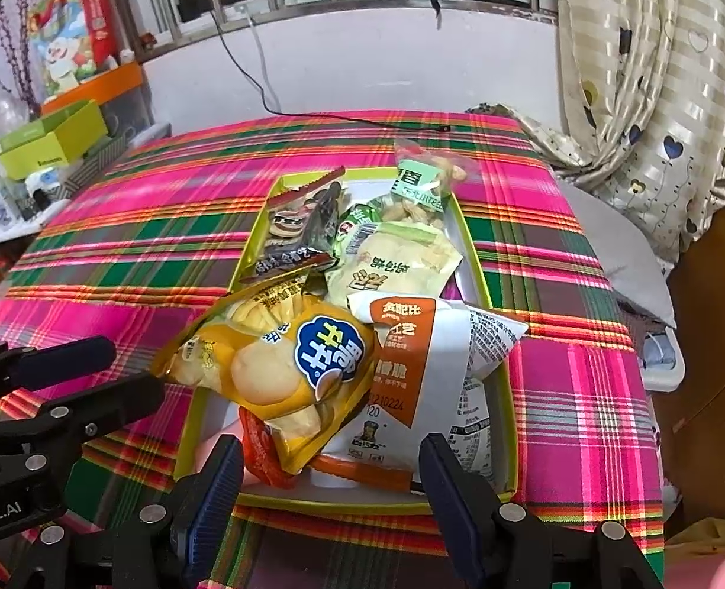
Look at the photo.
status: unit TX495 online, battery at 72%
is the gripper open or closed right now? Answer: the gripper is open, with a wide gap between its fingers.
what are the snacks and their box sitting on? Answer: a table with a colourful plaid tablecloth
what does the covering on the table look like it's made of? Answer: it looks like it's made of woven fabric.
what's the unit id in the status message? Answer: the unit id is TX495.
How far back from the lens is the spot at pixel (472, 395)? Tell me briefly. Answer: I'd estimate 5.9 inches.
